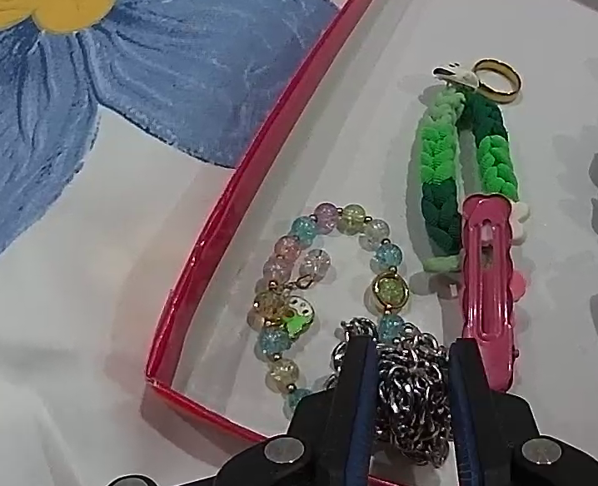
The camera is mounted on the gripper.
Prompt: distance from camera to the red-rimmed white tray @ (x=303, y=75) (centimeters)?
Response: about 16.0 cm

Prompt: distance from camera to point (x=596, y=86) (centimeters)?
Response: about 20.8 cm

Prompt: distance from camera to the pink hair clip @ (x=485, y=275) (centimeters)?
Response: about 13.8 cm

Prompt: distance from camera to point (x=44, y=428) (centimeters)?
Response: about 11.7 cm

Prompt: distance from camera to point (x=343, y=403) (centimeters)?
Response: about 9.5 cm

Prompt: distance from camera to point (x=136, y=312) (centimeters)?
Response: about 13.4 cm

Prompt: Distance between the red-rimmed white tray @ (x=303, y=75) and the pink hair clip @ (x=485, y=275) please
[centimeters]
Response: about 8.5 cm

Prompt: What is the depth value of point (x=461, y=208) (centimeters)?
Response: about 14.9 cm

